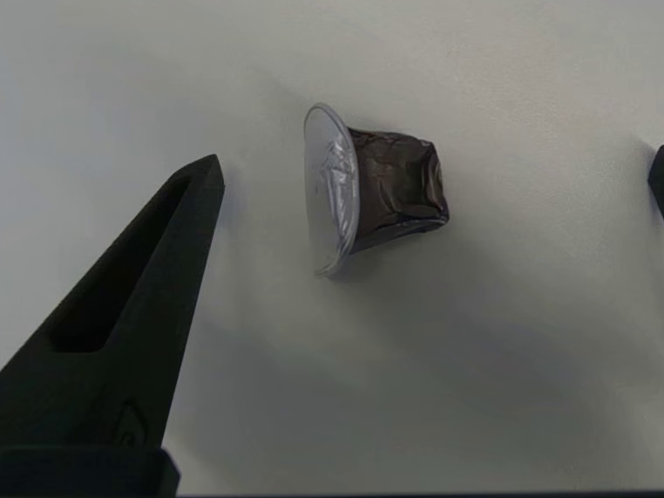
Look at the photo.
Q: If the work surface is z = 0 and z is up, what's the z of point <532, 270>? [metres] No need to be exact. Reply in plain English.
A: Its height is 0.00 meters.
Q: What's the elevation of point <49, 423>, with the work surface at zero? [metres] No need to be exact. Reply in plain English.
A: Its height is 0.07 meters.
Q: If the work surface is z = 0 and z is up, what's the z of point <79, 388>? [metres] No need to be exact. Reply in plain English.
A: Its height is 0.06 meters.
